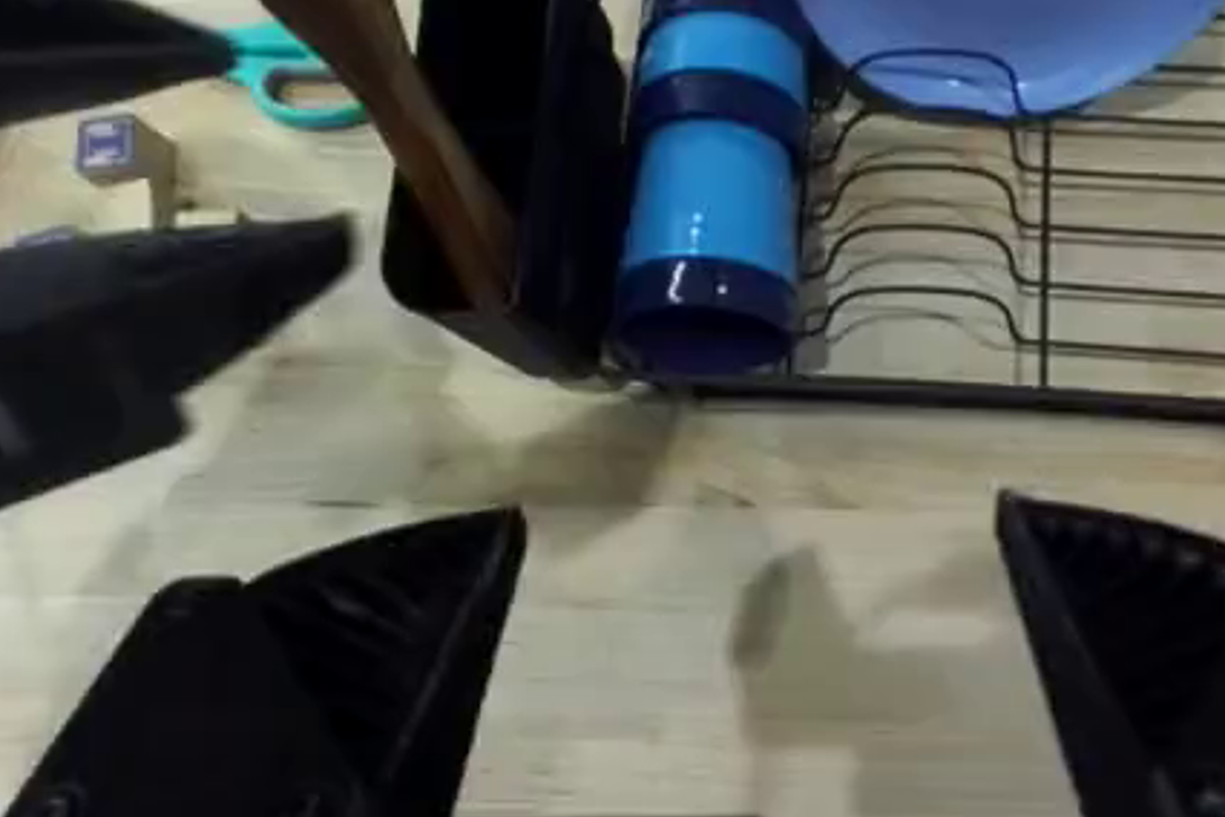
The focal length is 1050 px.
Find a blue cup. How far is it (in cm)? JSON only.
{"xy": [705, 317], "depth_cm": 42.7}
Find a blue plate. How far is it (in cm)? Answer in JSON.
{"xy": [1074, 1], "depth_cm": 43.6}
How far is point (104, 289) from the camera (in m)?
0.21
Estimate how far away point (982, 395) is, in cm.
44.9
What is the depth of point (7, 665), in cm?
48.4
